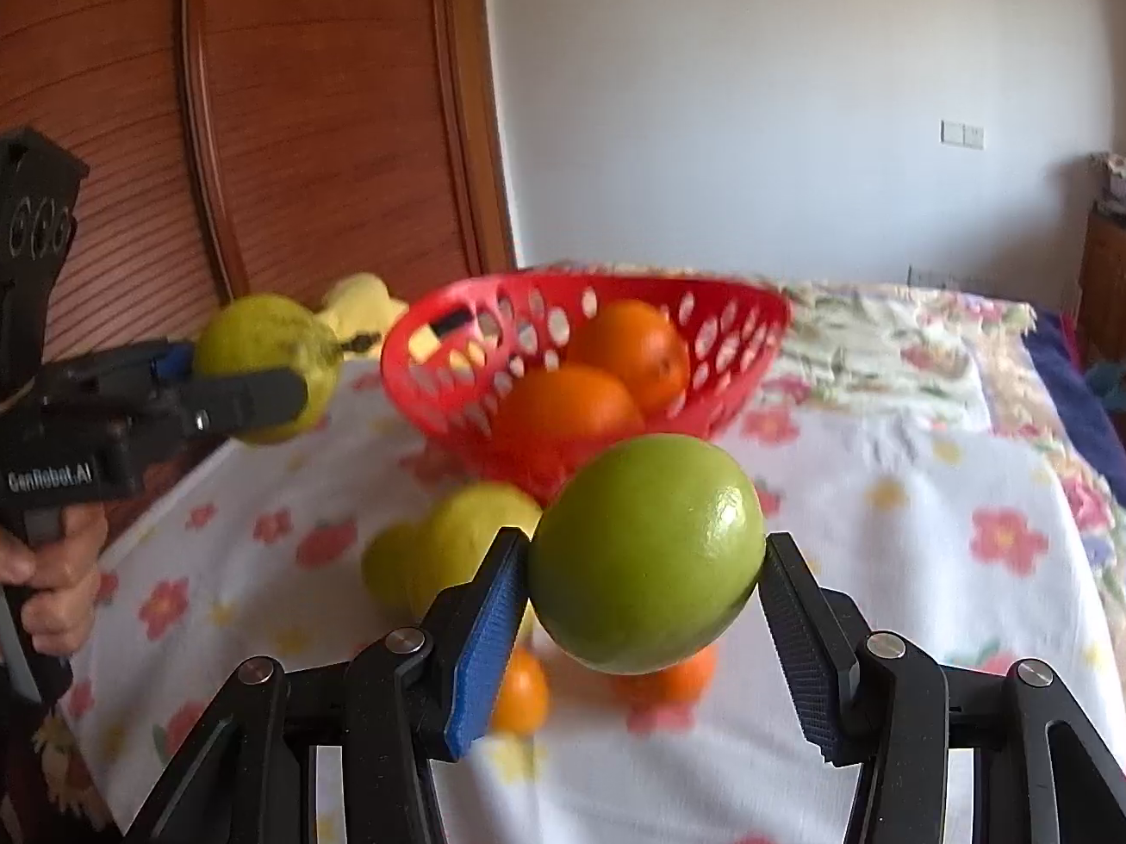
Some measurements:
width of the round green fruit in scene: 4 cm.
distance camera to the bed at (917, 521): 27 cm.
